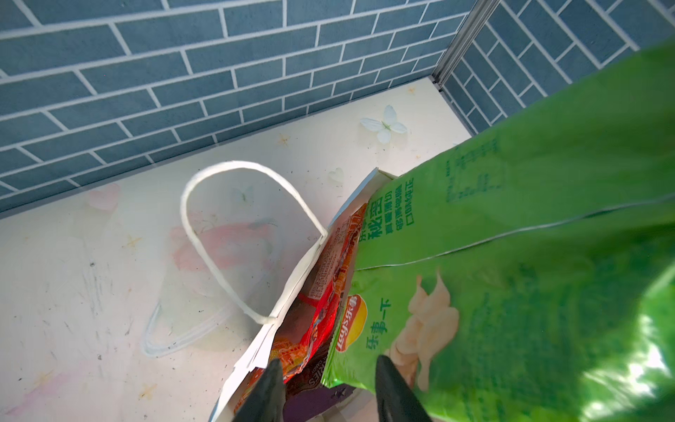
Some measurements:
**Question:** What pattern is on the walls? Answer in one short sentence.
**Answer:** The walls have a blue-grey brick pattern with pale lines between the bricks.

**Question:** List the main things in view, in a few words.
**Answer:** Green packet, white-handled bag, red and purple packaging, white surface, brick-patterned walls, dark gripper tips

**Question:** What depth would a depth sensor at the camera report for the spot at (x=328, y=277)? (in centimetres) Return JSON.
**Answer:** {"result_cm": 24}

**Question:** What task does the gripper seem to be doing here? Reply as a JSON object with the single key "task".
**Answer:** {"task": "putting a green snack packet into a handled bag or taking it out"}

